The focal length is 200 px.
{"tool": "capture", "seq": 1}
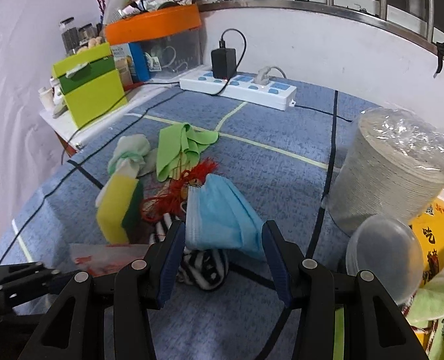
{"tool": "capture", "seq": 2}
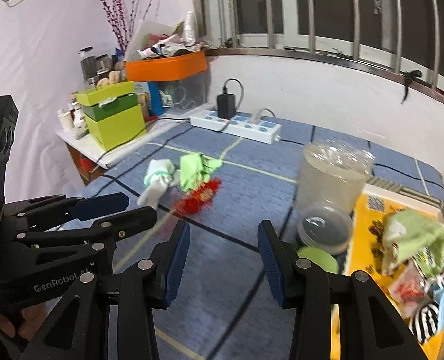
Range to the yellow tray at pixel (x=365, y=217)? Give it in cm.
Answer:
~26.4 centimeters
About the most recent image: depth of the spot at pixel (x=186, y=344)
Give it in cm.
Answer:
~15.7 centimeters
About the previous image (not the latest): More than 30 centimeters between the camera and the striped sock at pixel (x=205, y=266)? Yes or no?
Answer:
no
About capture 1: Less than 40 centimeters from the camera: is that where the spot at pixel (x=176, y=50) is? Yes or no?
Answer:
no
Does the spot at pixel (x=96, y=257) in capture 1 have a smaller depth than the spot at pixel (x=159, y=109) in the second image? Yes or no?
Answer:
yes
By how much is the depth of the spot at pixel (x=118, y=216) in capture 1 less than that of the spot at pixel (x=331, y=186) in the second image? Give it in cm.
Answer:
7.0 centimeters
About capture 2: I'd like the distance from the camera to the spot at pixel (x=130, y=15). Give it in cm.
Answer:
~63.4 centimeters
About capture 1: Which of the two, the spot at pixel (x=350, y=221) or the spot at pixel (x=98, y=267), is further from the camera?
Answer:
the spot at pixel (x=350, y=221)
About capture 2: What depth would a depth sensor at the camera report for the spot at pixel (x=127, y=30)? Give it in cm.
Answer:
~68.2 centimeters
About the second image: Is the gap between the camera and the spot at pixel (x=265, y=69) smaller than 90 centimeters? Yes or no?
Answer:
yes
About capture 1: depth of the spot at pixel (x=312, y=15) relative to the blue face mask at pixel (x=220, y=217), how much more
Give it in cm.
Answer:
~19.2 centimeters
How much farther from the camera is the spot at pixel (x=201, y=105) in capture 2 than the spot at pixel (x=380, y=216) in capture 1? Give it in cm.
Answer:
65.8 centimeters
